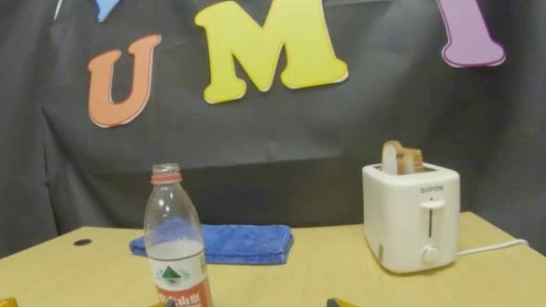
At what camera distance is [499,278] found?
0.28 metres

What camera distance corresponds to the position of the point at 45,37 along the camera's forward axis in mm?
897

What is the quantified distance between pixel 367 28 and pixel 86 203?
0.94m

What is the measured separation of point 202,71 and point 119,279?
0.54 m

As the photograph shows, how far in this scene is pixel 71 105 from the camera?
2.762 ft

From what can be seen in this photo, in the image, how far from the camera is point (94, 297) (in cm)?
34.2

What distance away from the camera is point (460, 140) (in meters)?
0.49

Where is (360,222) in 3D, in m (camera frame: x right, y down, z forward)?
(0.185, 0.156, 0.606)

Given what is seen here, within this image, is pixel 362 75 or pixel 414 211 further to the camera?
pixel 362 75

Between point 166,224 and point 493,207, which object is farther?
point 493,207

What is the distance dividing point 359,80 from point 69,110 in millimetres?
863

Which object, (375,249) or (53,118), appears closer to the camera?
(375,249)

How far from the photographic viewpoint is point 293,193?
0.62 metres

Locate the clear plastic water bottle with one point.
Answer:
[176, 251]

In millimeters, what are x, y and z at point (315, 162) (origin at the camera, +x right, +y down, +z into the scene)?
(84, 18, 596)

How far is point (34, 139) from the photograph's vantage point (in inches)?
33.88

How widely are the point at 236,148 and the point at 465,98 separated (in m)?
0.47

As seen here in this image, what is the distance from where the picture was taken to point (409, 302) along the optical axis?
0.928 feet
